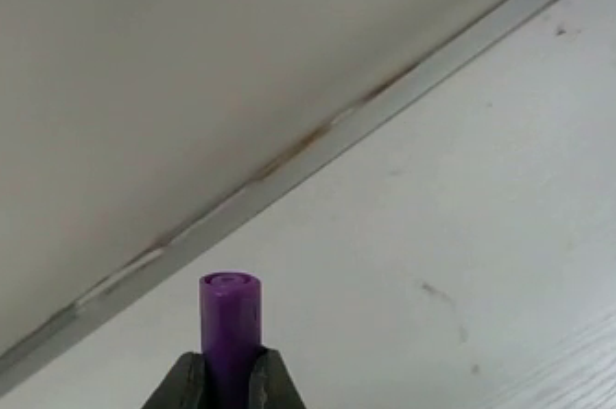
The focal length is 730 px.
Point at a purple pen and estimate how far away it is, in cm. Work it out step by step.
Location: (229, 295)
Endpoints: (203, 353), (262, 351)
Size in the image = √((262 − 203)² + (353 − 351)²) = 59 px
True size ≈ 1.2 cm
Distance from the camera = focal length × true size ÷ size in the image = 730 × 1.2 ÷ 59 = 14.8 cm
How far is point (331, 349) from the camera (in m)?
0.436
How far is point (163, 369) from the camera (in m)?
0.491
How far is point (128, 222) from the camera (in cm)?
50.4
